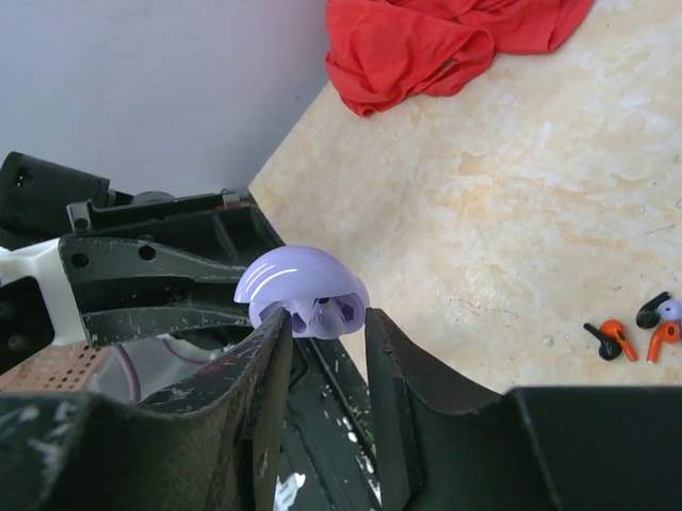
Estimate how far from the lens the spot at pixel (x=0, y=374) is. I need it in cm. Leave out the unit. 19.8
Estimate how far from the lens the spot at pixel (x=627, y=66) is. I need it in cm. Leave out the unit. 37.6
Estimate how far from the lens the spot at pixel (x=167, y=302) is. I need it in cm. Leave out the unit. 21.5
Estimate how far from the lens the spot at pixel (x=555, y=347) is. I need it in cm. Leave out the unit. 34.1
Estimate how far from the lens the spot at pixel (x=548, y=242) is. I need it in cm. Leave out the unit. 37.1
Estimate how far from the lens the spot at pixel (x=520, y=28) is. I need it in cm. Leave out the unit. 45.1
